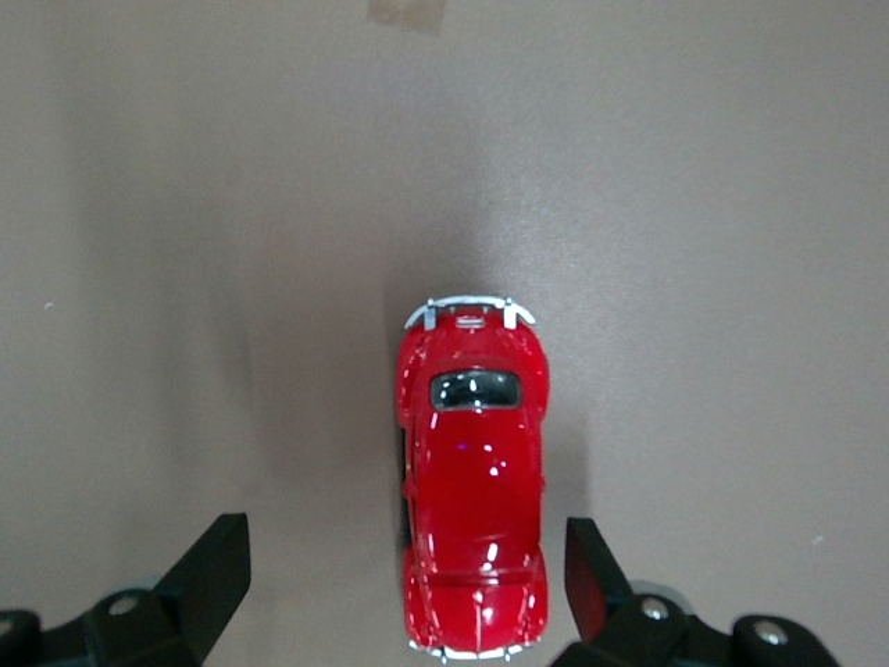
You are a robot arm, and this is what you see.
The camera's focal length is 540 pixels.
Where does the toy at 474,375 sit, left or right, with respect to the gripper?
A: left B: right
B

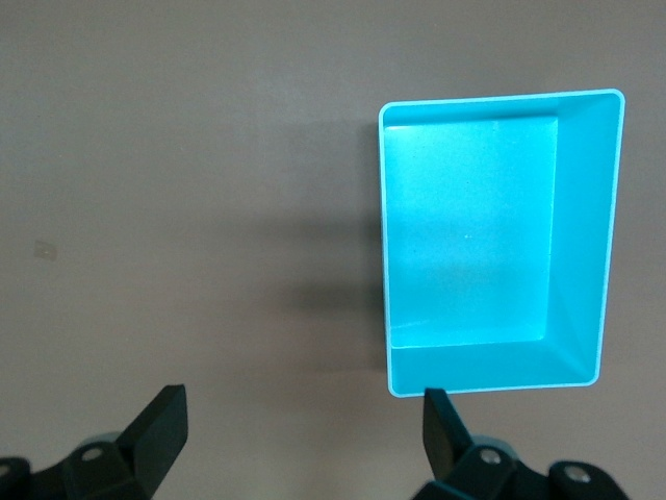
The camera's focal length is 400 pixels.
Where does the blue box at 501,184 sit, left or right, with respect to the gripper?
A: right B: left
A

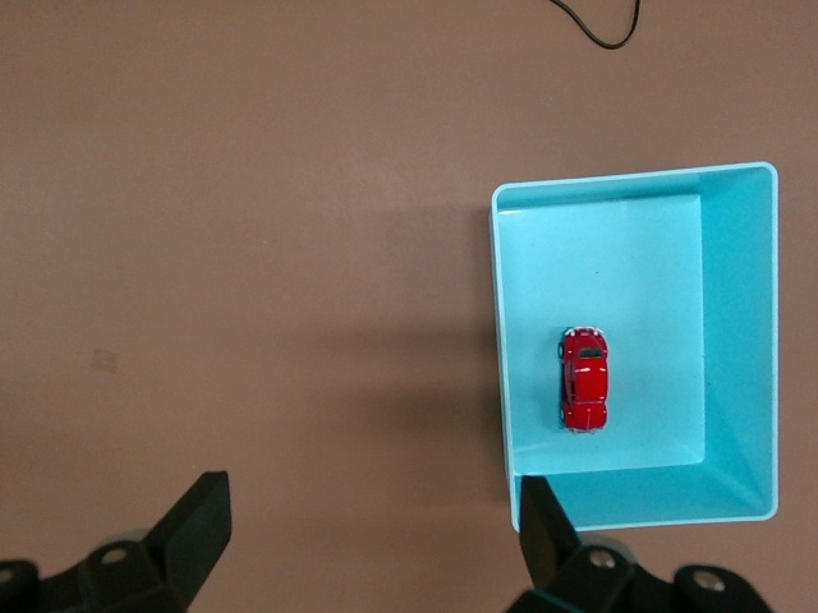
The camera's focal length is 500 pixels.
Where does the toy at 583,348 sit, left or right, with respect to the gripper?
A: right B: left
A

